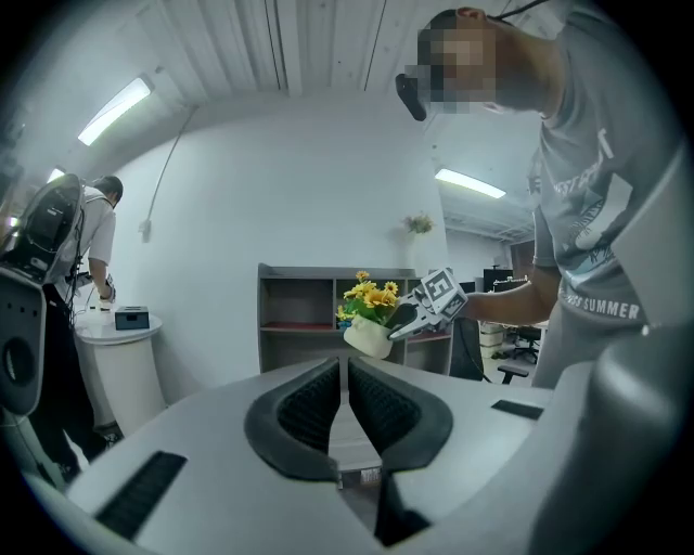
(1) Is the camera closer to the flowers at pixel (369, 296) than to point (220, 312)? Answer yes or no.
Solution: yes
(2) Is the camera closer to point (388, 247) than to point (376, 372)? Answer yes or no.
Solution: no
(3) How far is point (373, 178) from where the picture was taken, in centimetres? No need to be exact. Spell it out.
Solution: eighty centimetres
